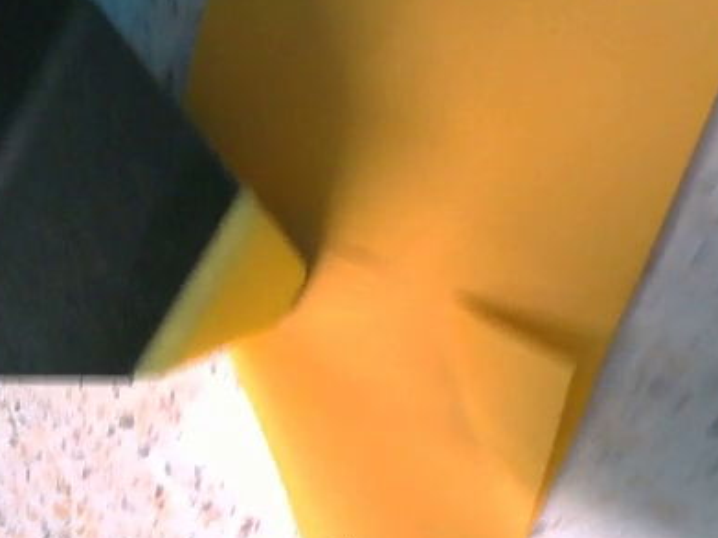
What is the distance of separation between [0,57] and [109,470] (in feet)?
0.35

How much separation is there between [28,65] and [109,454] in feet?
0.35

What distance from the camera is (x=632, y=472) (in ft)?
0.41

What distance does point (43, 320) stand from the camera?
0.10 meters

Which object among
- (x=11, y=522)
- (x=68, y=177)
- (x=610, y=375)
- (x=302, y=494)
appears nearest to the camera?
(x=68, y=177)

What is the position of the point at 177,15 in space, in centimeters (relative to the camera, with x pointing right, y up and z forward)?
(-4.0, 5.5, 15.8)

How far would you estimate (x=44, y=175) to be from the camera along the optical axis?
0.10m

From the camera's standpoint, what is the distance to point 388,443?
14.0 centimetres

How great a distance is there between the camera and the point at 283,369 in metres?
0.15

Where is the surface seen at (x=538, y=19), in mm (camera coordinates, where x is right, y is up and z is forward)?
(31, 43, 129)

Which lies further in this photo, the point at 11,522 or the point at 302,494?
the point at 11,522

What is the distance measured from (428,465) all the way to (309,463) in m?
0.03

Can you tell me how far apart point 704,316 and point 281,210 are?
81mm

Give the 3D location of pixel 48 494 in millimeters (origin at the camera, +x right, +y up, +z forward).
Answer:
(-79, -57, 175)

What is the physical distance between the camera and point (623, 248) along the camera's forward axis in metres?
0.12

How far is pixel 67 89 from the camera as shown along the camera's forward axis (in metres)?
0.09

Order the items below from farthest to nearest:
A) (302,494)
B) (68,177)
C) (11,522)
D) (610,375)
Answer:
1. (11,522)
2. (302,494)
3. (610,375)
4. (68,177)

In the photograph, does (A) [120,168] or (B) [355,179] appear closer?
(A) [120,168]

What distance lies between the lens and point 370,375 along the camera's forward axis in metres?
0.14

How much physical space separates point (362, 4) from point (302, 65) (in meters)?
0.02

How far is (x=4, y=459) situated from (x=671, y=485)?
15.8cm

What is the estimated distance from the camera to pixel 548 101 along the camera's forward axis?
0.421ft

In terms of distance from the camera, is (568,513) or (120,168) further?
(568,513)
